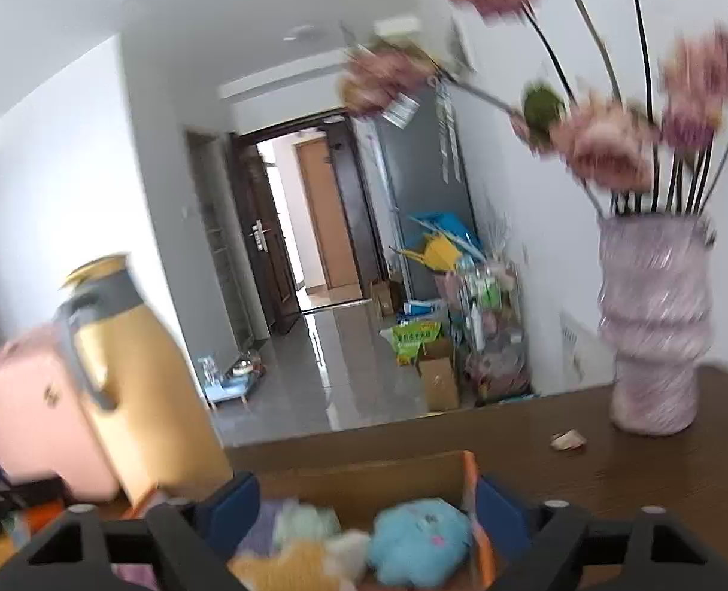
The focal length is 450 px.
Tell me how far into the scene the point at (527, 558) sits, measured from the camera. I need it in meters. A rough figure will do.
0.07

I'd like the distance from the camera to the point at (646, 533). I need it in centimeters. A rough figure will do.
7

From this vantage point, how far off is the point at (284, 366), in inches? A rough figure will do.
134

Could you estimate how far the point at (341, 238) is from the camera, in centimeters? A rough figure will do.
502

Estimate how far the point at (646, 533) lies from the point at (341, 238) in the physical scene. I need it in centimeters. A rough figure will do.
501

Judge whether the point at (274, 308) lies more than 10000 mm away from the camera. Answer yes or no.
no

